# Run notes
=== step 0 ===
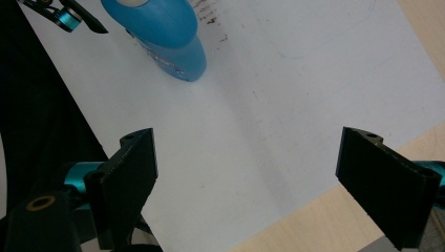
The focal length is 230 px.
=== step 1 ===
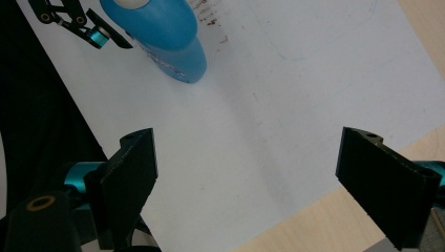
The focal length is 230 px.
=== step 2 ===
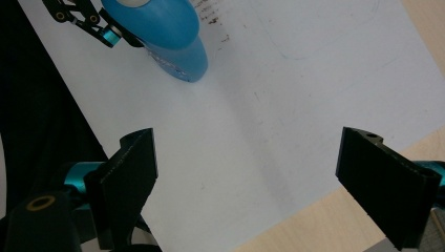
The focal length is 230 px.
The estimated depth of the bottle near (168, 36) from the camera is 191 mm.
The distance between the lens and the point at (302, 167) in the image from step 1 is 344 mm.
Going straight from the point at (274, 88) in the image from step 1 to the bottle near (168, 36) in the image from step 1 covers 198 mm.
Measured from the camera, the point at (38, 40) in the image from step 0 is 365 mm away.
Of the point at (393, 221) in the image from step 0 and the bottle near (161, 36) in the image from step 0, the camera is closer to the point at (393, 221) in the image from step 0.
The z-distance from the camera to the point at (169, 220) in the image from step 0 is 340 mm.
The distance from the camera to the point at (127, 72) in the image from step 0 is 342 mm.
